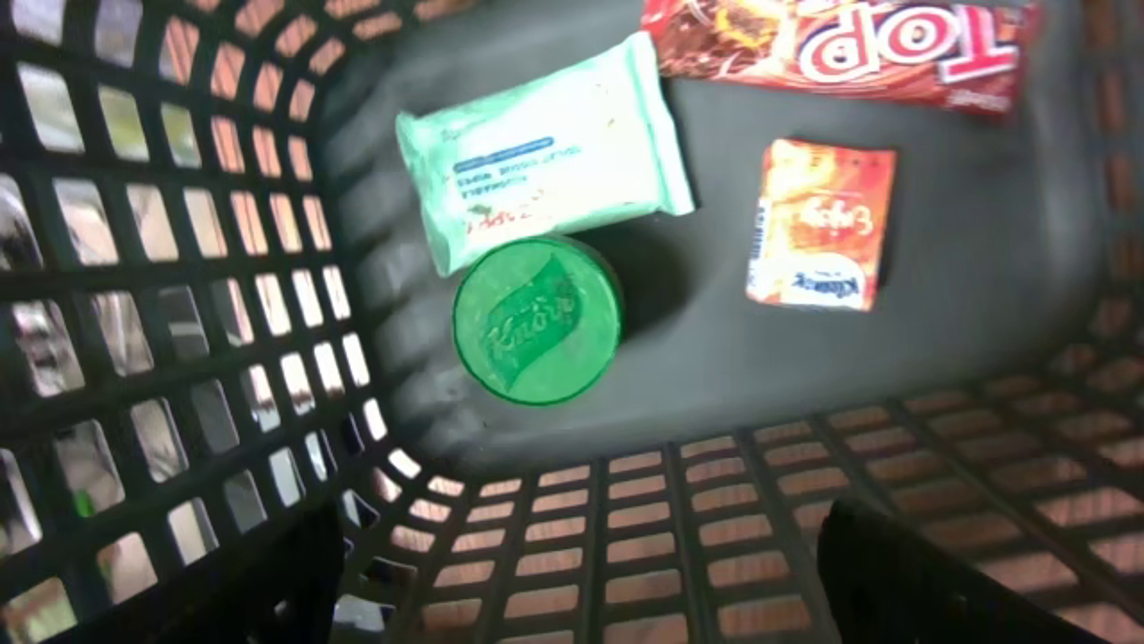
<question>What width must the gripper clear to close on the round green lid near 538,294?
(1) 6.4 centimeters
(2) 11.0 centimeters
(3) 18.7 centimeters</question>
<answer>(1)</answer>
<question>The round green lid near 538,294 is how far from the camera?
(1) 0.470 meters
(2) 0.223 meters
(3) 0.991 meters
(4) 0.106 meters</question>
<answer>(2)</answer>
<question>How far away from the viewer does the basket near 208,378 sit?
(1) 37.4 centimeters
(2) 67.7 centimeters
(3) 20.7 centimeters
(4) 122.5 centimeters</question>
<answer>(3)</answer>
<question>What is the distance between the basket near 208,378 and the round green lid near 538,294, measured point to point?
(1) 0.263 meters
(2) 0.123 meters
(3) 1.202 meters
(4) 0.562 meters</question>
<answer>(2)</answer>
